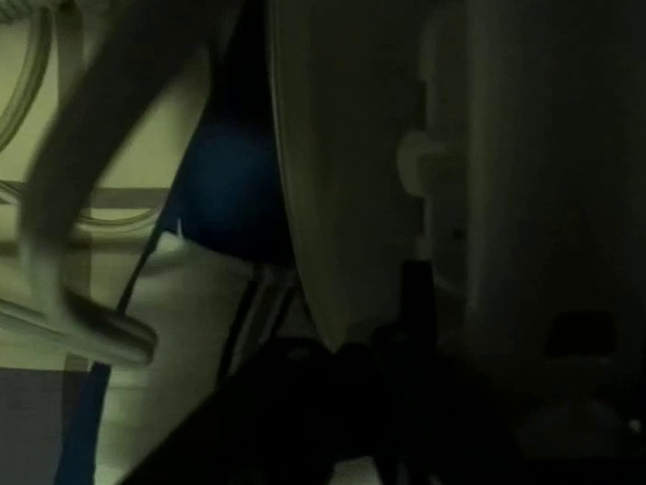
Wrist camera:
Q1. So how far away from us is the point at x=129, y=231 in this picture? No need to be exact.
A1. Close to 10 inches.

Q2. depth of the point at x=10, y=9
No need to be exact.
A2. Looks like 9 inches.

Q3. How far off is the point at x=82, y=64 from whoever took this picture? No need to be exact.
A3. Depth: 9 inches.

